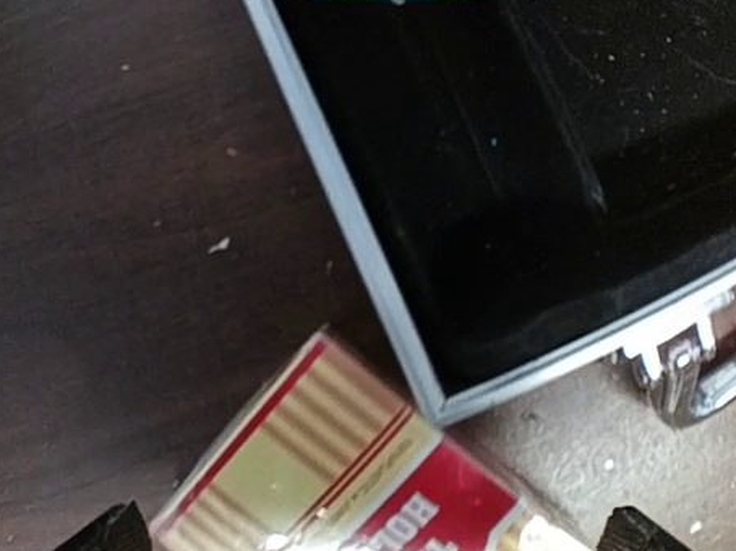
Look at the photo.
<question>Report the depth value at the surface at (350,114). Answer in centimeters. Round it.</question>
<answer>Approximately 11 centimeters</answer>
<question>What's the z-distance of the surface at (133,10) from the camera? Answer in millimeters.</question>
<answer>Approximately 128 millimeters</answer>
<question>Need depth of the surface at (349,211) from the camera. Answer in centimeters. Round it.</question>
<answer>Approximately 10 centimeters</answer>
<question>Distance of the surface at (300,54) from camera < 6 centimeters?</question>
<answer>No</answer>
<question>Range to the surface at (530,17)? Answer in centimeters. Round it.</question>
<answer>Approximately 12 centimeters</answer>
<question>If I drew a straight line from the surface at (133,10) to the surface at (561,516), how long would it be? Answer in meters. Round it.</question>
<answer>Approximately 0.18 meters</answer>
